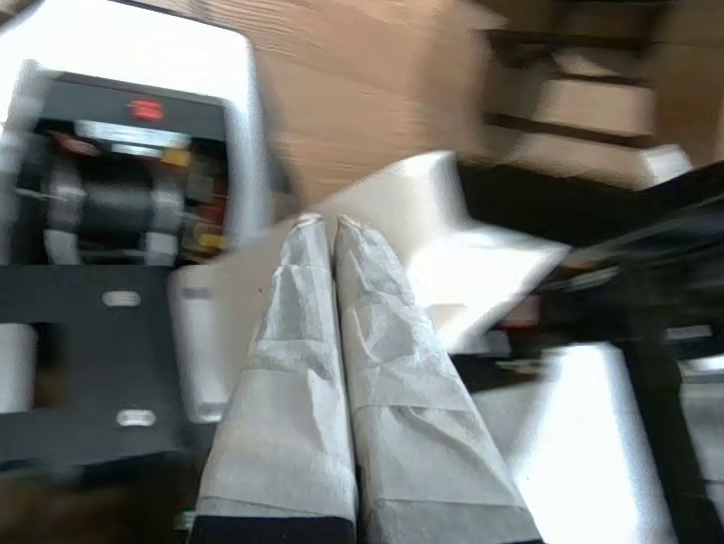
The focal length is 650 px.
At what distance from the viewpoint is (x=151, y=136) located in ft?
2.78

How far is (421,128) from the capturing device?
1.57 meters

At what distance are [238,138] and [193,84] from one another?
4.16 inches

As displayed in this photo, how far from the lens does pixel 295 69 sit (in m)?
1.27

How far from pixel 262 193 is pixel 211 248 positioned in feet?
0.38

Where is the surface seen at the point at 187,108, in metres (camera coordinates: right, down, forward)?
(-0.241, -0.224, 0.871)

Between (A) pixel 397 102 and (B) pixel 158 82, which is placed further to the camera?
(A) pixel 397 102

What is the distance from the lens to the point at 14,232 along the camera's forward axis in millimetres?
747

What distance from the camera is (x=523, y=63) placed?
1764 mm

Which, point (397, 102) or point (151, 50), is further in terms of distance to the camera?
point (397, 102)

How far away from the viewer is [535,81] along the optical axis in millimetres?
1828

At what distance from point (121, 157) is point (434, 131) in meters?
0.93

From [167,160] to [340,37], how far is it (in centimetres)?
59.4

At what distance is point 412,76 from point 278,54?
38.0 centimetres

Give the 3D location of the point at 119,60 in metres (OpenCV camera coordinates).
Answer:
(-0.306, -0.267, 0.788)

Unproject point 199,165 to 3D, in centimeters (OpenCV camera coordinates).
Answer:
(-23.6, -15.3, 91.6)

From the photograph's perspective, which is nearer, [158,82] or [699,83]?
[158,82]

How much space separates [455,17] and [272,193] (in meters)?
0.78

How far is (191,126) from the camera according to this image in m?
0.88

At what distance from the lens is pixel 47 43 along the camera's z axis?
723 mm

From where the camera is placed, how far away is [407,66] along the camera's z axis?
1.48 metres
